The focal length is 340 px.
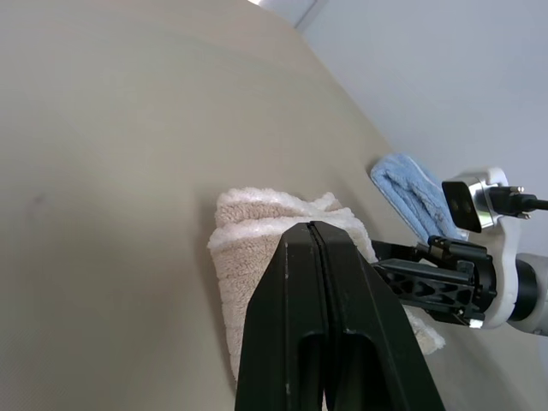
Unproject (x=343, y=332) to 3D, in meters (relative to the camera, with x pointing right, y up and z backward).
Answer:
(0.012, -0.022, -0.059)

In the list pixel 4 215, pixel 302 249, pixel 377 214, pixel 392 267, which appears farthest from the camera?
pixel 377 214

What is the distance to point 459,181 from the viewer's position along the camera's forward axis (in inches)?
9.63

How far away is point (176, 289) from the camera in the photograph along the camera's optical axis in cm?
16.6

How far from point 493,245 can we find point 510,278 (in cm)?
2.5

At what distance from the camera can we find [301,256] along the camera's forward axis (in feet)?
0.242

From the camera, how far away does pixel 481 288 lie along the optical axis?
0.225 metres

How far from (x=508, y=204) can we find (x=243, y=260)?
18.4cm

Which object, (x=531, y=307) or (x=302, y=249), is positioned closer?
(x=302, y=249)

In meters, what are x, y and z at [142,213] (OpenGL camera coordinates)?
(-0.071, -0.003, -0.183)

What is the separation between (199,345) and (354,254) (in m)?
0.111

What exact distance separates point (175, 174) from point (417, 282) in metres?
0.168

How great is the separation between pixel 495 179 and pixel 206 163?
0.208 m

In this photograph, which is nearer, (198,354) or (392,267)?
(198,354)

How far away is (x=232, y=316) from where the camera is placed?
17.1 cm

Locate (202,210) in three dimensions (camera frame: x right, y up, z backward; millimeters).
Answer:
(-44, -2, -209)

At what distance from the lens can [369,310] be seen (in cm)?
6.2

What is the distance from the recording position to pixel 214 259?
18.7cm

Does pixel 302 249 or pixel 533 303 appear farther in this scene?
pixel 533 303

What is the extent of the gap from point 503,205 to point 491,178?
0.022m

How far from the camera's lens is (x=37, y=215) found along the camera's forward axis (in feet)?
0.494

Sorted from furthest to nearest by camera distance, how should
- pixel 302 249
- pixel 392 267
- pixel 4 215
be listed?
pixel 392 267, pixel 4 215, pixel 302 249

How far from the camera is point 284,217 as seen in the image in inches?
8.53
